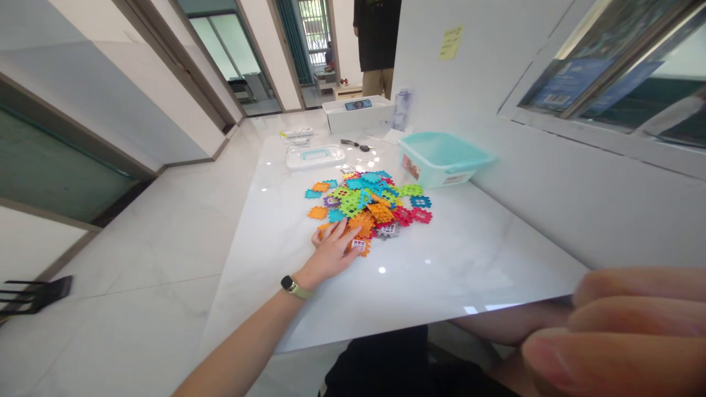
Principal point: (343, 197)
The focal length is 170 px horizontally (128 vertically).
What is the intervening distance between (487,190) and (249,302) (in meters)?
0.672

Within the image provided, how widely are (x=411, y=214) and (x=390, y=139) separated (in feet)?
1.755

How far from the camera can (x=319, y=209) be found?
0.491 meters

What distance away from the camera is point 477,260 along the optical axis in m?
0.342

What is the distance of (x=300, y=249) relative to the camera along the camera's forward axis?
40.7cm

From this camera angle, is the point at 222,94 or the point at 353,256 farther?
the point at 222,94

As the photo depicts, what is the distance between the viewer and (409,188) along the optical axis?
51.7cm

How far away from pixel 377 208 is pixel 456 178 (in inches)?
11.03

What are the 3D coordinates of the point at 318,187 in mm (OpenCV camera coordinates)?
(-84, -45, 565)

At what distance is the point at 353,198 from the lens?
0.441 meters

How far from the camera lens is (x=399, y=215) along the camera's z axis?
16.16 inches

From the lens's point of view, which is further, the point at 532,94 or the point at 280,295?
the point at 532,94

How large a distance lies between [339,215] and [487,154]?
1.417 feet

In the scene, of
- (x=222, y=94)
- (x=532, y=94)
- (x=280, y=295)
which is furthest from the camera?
(x=222, y=94)

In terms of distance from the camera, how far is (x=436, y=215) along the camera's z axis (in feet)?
1.432

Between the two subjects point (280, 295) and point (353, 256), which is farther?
point (353, 256)

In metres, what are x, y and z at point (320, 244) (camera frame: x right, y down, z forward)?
(-0.051, 0.134, 0.367)

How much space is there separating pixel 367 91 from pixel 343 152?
1.454m

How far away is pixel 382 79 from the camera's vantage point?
1497 millimetres

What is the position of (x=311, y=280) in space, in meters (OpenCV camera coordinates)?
(-0.057, 0.191, 0.298)

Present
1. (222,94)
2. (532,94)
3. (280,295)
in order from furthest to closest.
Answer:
(222,94)
(532,94)
(280,295)

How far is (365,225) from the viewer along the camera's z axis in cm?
39.4

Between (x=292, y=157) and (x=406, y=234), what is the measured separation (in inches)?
23.64
